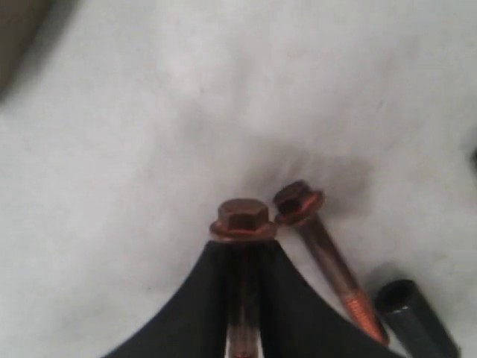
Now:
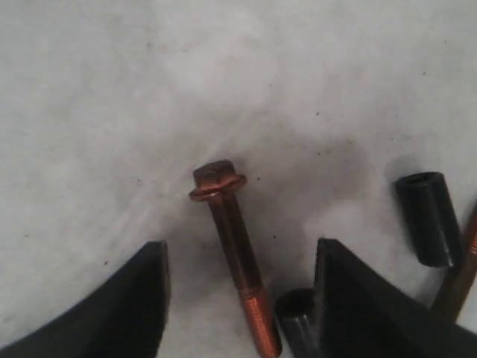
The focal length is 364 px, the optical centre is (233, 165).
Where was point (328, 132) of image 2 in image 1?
[417, 94]
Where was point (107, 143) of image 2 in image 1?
[180, 187]
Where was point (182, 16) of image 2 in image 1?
[212, 25]
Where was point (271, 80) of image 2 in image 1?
[332, 57]
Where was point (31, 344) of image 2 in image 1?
on the gripper
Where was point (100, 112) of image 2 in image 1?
[163, 158]
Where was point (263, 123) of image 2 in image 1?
[336, 110]
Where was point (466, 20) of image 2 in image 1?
out of view
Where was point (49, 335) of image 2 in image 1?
on the gripper
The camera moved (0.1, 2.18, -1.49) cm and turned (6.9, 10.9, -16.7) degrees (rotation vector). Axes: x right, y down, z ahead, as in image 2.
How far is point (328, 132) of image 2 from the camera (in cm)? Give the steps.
Match in image 1: (417, 94)
Lens distortion: small
Corrected for the turn = (417, 94) rotated by (-6.9, -10.9, 16.7) degrees = (342, 183)
Shift in y = 183 − 132 = 51 px
Pixels from centre = 183 − 165 = 18 px
Depth = (focal length × move down − pixels from centre × move ahead) / shift = (364 × 2.18 − 18 × (-1.49)) / 51 = (793.52 − (-26.82)) / 51 = 820.34 / 51 = 16.1 cm
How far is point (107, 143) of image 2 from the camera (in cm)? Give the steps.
Match in image 1: (180, 187)
Lens distortion: small
Corrected for the turn = (180, 187) rotated by (-6.9, -10.9, 16.7) degrees = (95, 205)
Shift in y = 205 − 143 = 62 px
Pixels from centre = 205 − 165 = 40 px
Depth = (focal length × move down − pixels from centre × move ahead) / shift = (364 × 2.18 − 40 × (-1.49)) / 62 = (793.52 − (-59.6)) / 62 = 853.12 / 62 = 13.8 cm
